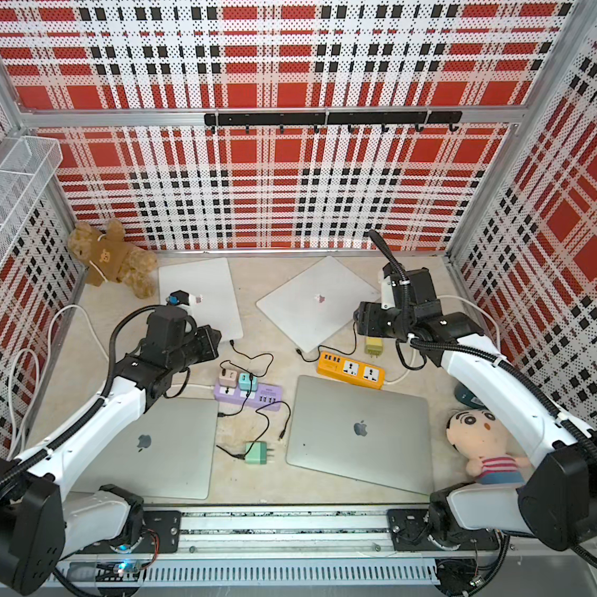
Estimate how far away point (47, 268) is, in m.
1.069
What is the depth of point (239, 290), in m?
1.140
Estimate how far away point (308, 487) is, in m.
0.809
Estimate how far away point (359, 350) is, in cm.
100.3
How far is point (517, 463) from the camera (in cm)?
78.0
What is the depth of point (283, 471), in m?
0.829
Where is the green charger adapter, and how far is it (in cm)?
(259, 452), 82.8 cm
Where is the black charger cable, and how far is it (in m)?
(262, 408), 0.879 m
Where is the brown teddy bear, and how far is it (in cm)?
(107, 255), 111.7 cm
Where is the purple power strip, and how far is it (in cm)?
(264, 396), 90.2 cm
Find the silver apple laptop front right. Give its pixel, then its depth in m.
(363, 433), 0.862 m
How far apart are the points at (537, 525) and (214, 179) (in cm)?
96.6
